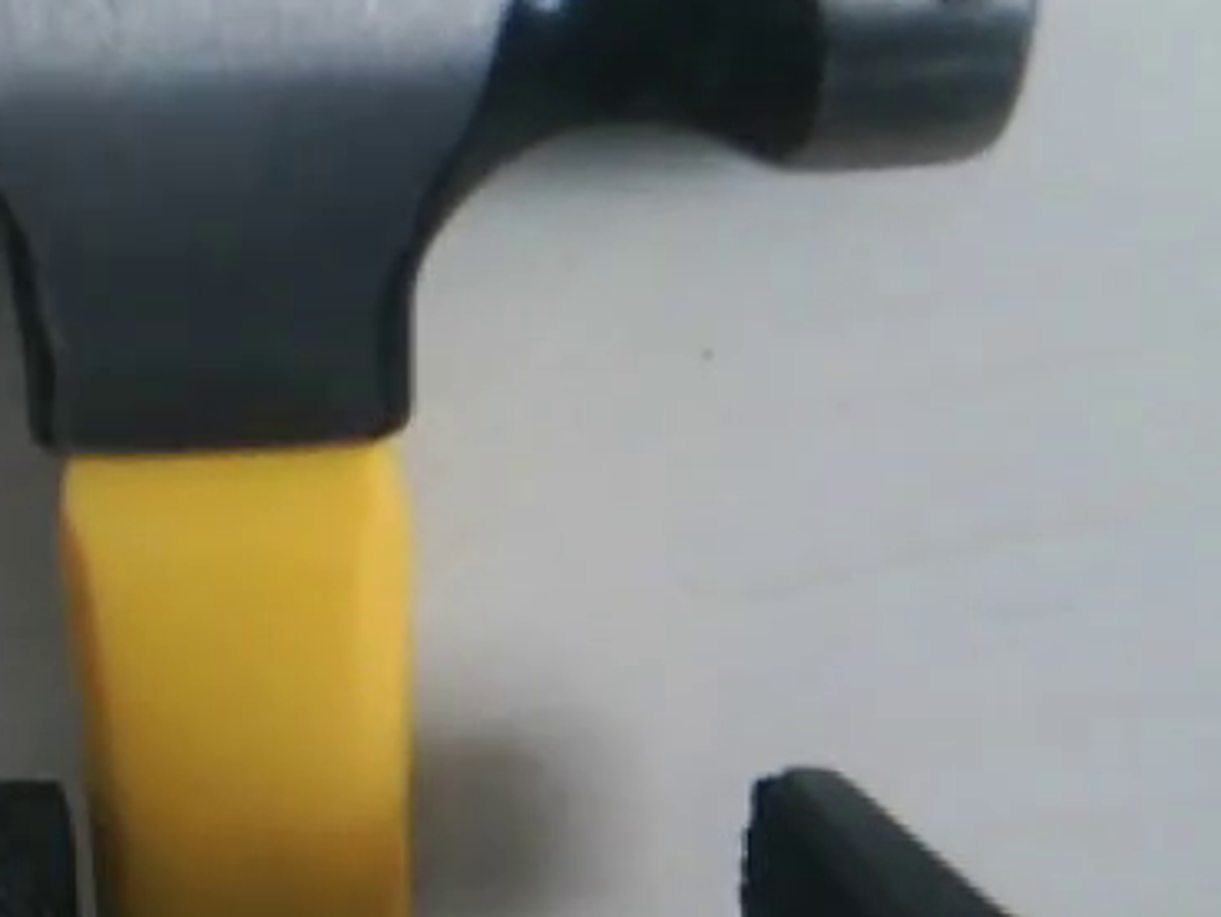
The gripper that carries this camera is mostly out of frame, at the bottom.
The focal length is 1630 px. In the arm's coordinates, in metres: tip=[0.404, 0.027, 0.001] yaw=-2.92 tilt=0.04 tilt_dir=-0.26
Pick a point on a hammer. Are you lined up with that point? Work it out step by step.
Hammer: at (226, 57)
Where the gripper would land: (417, 892)
Gap right in the picture ≈ -0.014 m
Gap up in the picture ≈ 0.060 m
Picture right, in the arm's axes = (cos(yaw), sin(yaw)) = (cos(-2.92), sin(-2.92)) = (-0.976, -0.220)
Picture up, in the arm's axes = (-sin(yaw), cos(yaw)) = (0.220, -0.976)
Move = gap right × picture right + gap up × picture up = -0.014 × (-0.976, -0.220) + 0.060 × (0.220, -0.976) = (0.027, -0.055) m
Goal = tip + move = (0.404, 0.027) + (0.027, -0.055) = (0.431, -0.028) m
Length of the move = √(0.027² + (-0.055)²) = 0.061 m
Lined up (within 0.02 m)? 0.061 ≥ 0.02, so no
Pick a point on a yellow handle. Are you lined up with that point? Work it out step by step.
Yellow handle: at (236, 580)
Where the gripper would land: (417, 892)
Gap right in the picture ≈ -0.014 m
Gap up in the picture ≈ 0.025 m
Picture right, in the arm's axes = (cos(yaw), sin(yaw)) = (cos(-2.92), sin(-2.92)) = (-0.976, -0.220)
Picture up, in the arm's axes = (-sin(yaw), cos(yaw)) = (0.220, -0.976)
Move = gap right × picture right + gap up × picture up = -0.014 × (-0.976, -0.220) + 0.025 × (0.220, -0.976) = (0.019, -0.021) m
Goal = tip + move = (0.404, 0.027) + (0.019, -0.021) = (0.423, 0.006) m
Length of the move = √(0.019² + (-0.021)²) = 0.028 m
Lined up (within 0.02 m)? 0.028 ≥ 0.02, so no
